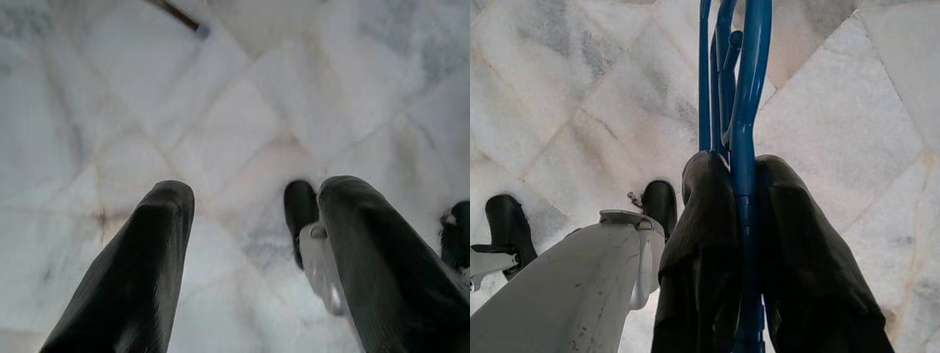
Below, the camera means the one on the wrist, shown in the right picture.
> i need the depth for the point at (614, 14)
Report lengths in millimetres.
~614 mm
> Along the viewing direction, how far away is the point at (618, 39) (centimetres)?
~62 cm
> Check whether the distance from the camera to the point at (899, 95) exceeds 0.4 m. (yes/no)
Yes
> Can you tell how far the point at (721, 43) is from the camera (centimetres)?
~12 cm
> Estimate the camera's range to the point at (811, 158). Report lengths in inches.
~26 in
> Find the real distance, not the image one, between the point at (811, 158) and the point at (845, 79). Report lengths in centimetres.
~18 cm
